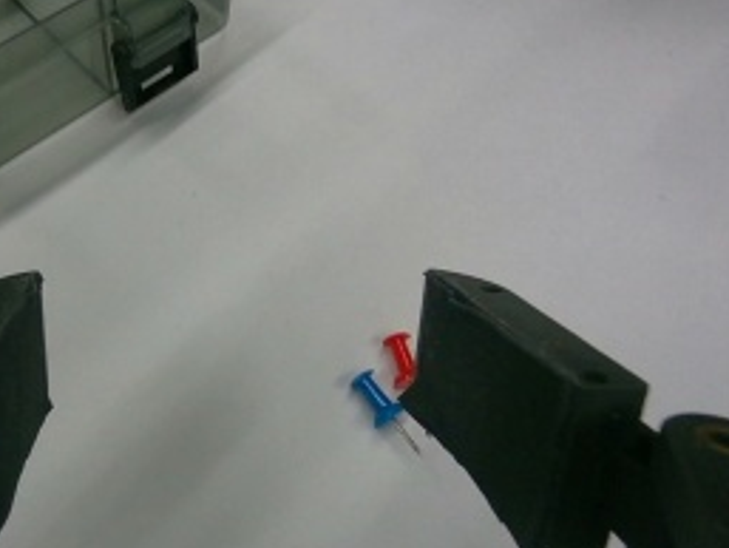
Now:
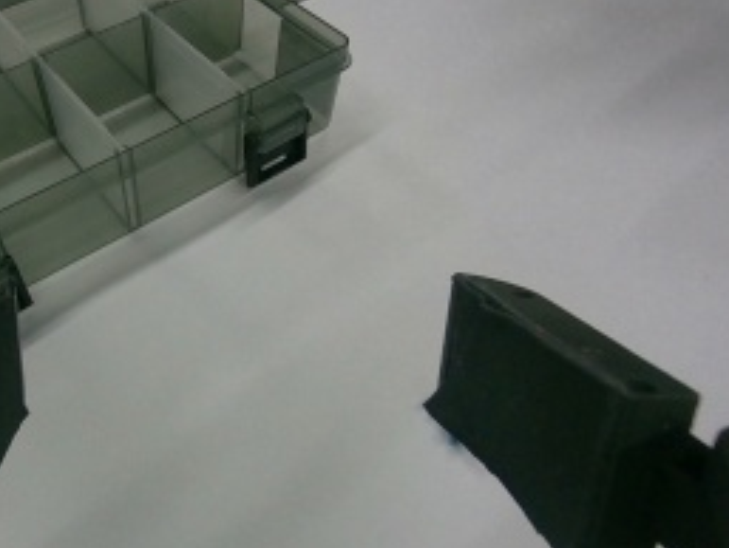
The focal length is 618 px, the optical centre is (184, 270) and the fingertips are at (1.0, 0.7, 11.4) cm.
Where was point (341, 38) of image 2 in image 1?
out of view
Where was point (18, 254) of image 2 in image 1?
out of view
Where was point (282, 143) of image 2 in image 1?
[163, 52]
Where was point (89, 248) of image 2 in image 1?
out of view
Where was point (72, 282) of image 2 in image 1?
out of view
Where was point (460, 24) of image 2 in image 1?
out of view
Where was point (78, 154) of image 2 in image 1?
out of view
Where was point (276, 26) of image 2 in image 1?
out of view
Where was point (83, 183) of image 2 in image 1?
out of view
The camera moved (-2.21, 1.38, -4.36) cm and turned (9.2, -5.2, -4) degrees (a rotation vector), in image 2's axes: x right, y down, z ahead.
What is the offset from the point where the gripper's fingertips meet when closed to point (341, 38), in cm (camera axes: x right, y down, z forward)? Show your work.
Same point in image 1: out of view, so can't triangulate
Depth ≈ 22.7 cm
Right of the camera = (x - centre x) · depth / focal length = (341 - 184) · 22.7 / 618 = 5.8 cm
Down from the camera = (y - centre y) · depth / focal length = (38 - 270) · 22.7 / 618 = -8.5 cm
Offset = (right, down, depth) - fingertips = (5.8, -8.5, 22.7) - (1.0, 0.7, 11.4) = (4.8, -9.2, 11.3) cm
Between the fingers? no
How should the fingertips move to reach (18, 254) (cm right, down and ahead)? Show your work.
Same point in image 1: out of view, so can't triangulate
Depth ≈ 19.7 cm
Right of the camera = (x - centre x) · depth / focal length = (18 - 184) · 19.7 / 618 = -5.3 cm
Down from the camera = (y - centre y) · depth / focal length = (254 - 270) · 19.7 / 618 = -0.5 cm
Offset = (right, down, depth) - fingertips = (-5.3, -0.5, 19.7) - (1.0, 0.7, 11.4) = (-6.3, -1.2, 8.3) cm
Between the fingers? no
